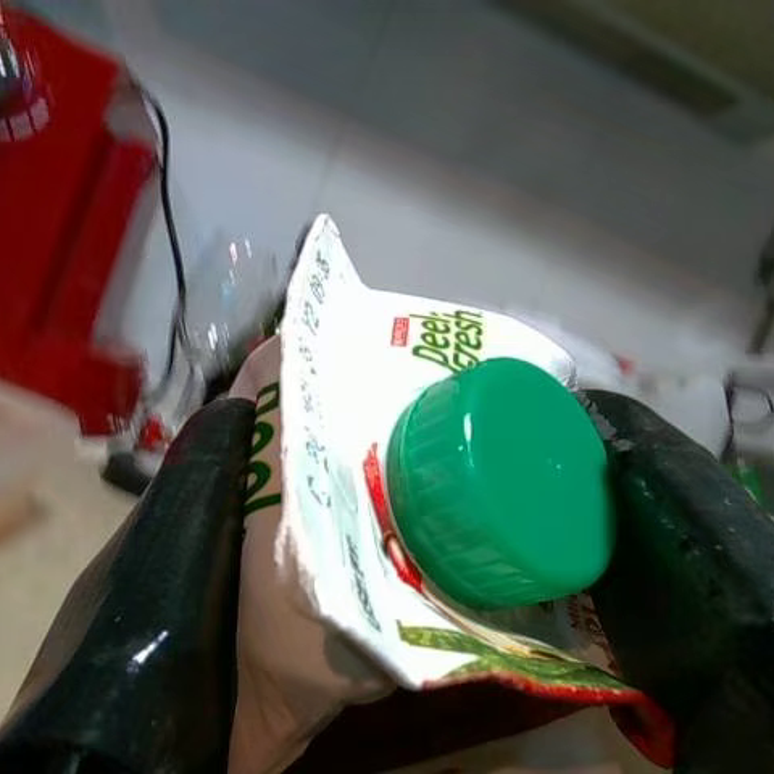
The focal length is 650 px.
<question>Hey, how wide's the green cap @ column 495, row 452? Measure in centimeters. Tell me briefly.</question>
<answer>roughly 2.6cm</answer>
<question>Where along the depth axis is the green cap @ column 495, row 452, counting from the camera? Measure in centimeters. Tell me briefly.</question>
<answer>Maybe 6.9cm.</answer>
